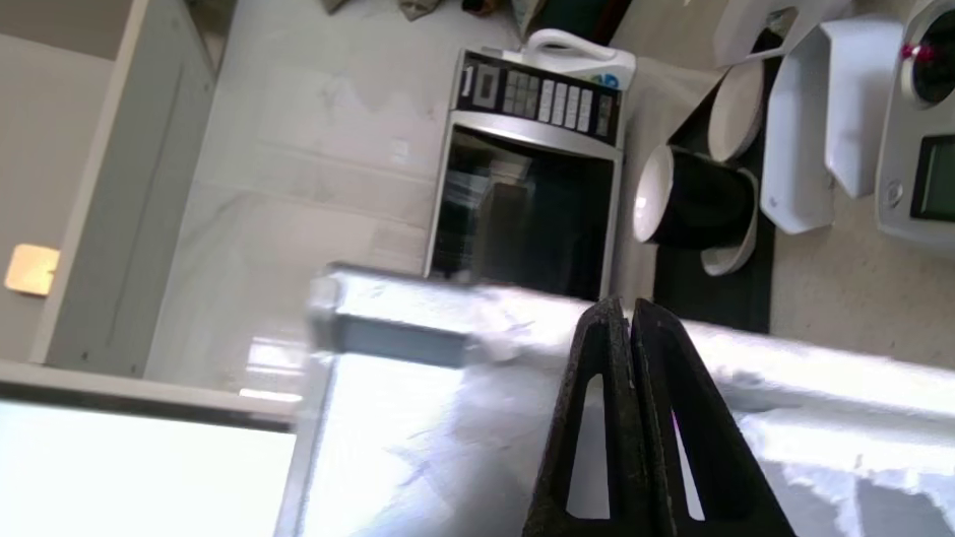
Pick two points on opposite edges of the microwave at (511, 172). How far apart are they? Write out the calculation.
Physical size ~ 27.3 cm
Edges: (440, 163), (620, 188)
Size in the image = sqrt((620 - 440)**2 + (188 - 163)**2) = 182 px
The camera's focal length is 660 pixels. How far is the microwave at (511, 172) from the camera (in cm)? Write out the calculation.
Depth = focal length * physical size / size in the image = 660 * 27.3 / 182 = 99.0 cm
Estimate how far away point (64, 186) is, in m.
1.204
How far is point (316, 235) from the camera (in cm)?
134.9
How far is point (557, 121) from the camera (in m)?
0.996
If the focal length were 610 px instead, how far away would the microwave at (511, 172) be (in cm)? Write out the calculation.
Depth = focal length * physical size / size in the image = 610 * 27.3 / 182 = 91.5 cm
